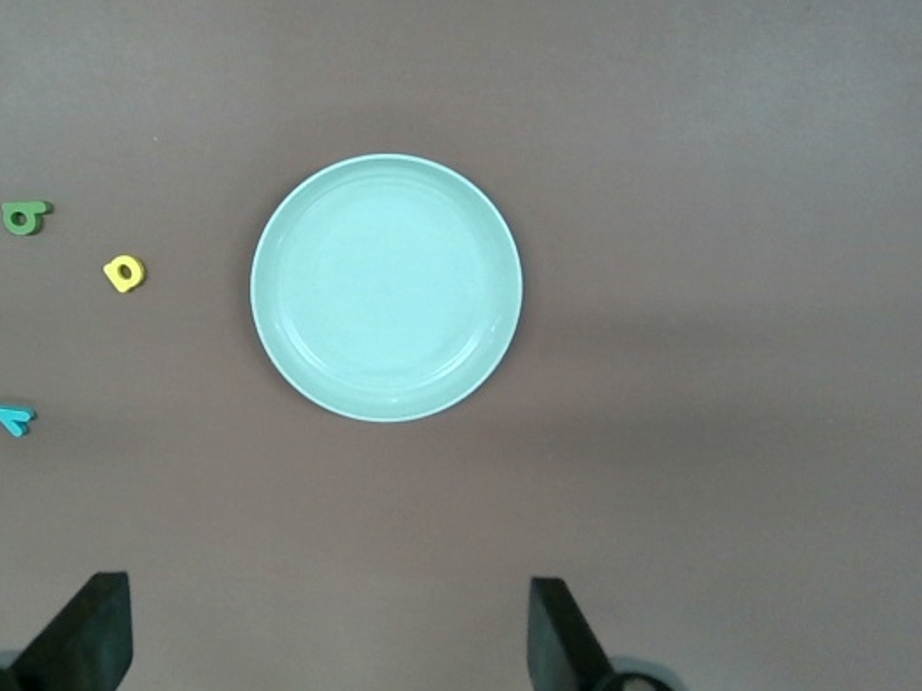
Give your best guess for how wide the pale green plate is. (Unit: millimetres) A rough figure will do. roughly 200 mm
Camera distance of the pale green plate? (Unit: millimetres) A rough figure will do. Close to 516 mm.
